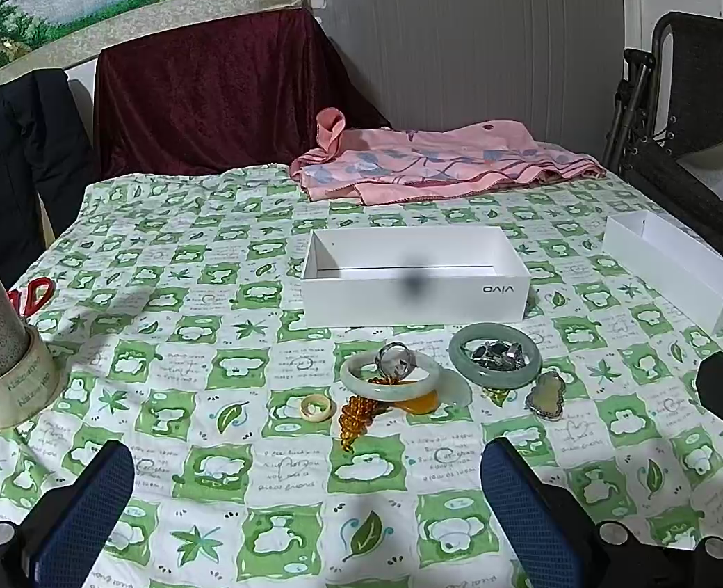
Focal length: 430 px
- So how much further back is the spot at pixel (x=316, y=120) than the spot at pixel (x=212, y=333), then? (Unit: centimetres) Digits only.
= 35.4
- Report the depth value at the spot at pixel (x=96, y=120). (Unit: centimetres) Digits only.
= 65.7
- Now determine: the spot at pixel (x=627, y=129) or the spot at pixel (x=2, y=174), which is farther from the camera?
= spot at pixel (x=627, y=129)
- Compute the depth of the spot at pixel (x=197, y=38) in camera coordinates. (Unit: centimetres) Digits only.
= 61.3
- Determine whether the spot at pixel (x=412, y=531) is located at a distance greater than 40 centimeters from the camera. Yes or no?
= No.
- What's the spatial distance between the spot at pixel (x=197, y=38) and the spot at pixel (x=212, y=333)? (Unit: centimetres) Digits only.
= 57.2
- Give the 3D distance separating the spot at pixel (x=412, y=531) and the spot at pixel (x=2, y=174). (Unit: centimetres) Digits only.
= 98.8
